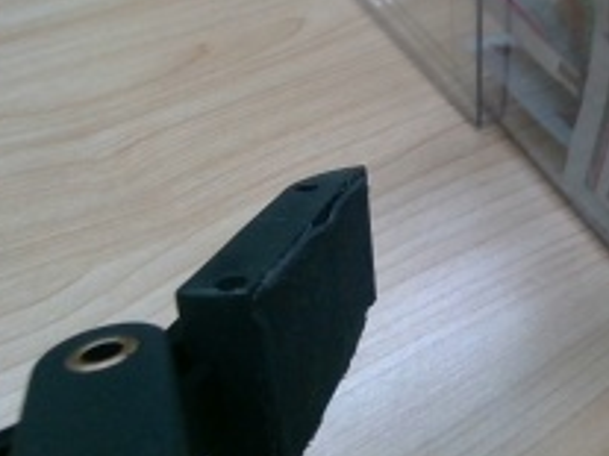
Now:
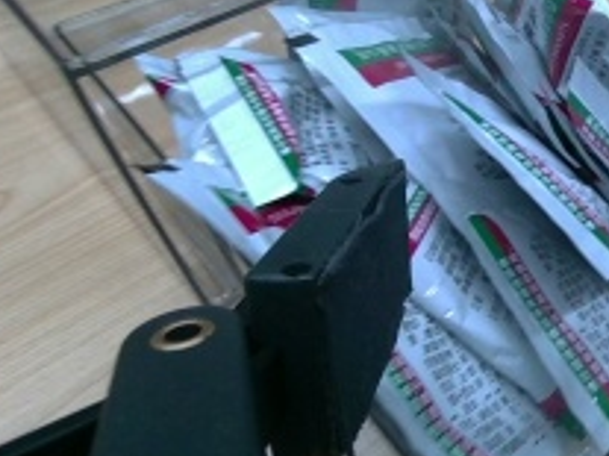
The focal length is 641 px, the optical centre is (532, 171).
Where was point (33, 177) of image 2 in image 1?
[319, 12]
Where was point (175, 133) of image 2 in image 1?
out of view
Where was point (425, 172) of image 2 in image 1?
out of view
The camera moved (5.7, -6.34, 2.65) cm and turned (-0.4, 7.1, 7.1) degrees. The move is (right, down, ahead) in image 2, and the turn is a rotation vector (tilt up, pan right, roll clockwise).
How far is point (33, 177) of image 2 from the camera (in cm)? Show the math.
In image 1: (319, 12)
Lens distortion: too large to triangulate
Depth by eye ≈ 25.3 cm
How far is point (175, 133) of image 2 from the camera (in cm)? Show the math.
In image 1: out of view, so can't triangulate
Depth by eye ≈ 17.2 cm
